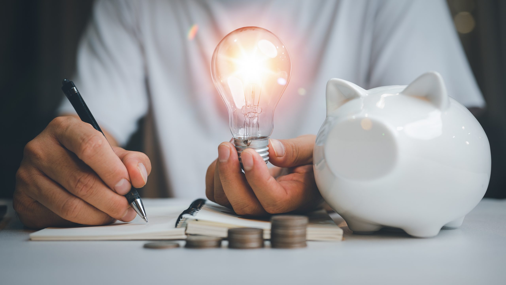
Taking depth into account, the surface at (443, 181) and the surface at (223, 55) are 20.5 cm apart.
The camera is separated from the spiral notebook at (184, 224) by 32.9 cm.
For the black pen at (92, 122) versus the white piggy bank, closer to the camera is the white piggy bank.
In the depth comparison of the surface at (372, 166) and the surface at (223, 55), the closer one is the surface at (372, 166).
